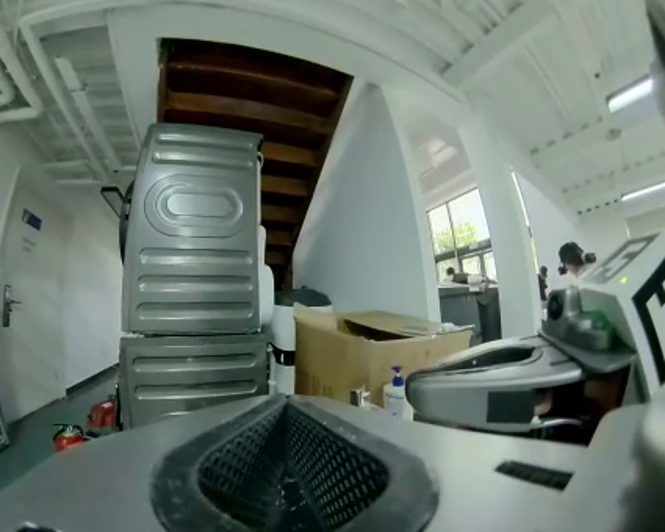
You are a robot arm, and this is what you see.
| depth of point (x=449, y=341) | 79.9 centimeters. |
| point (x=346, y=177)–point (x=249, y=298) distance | 128.8 centimeters. |
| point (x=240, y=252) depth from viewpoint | 78.2 centimeters. |
